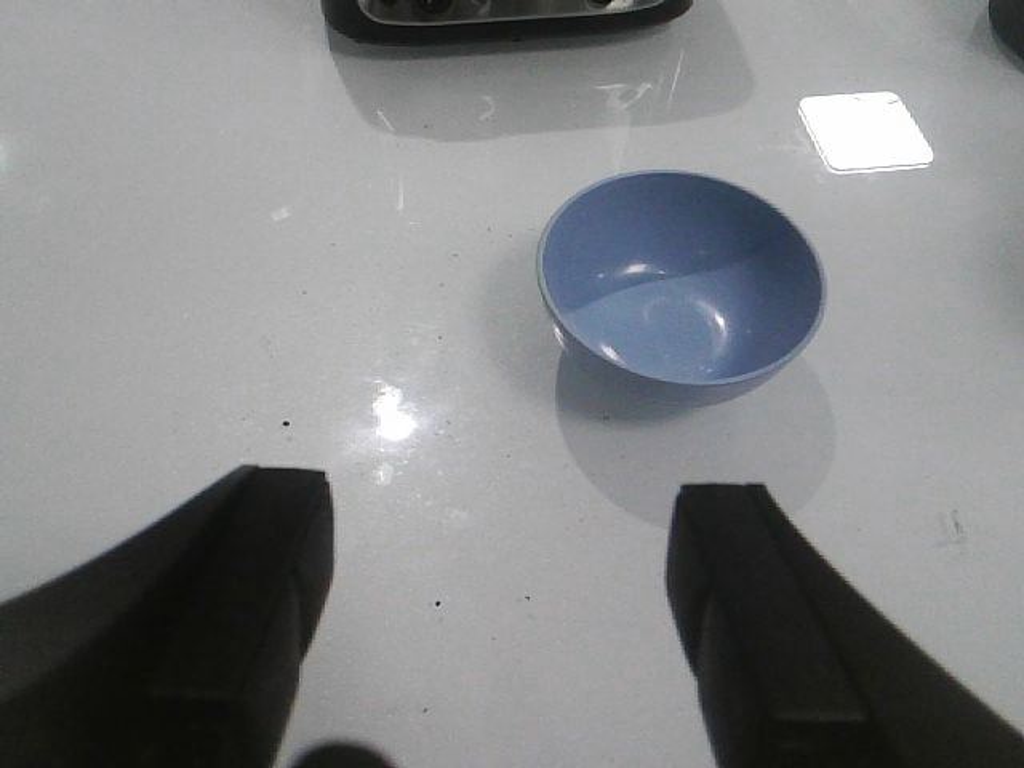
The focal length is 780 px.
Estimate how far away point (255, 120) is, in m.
0.52
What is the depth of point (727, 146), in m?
0.51
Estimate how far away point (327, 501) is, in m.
0.11
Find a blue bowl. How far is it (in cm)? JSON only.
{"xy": [680, 284], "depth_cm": 43.1}
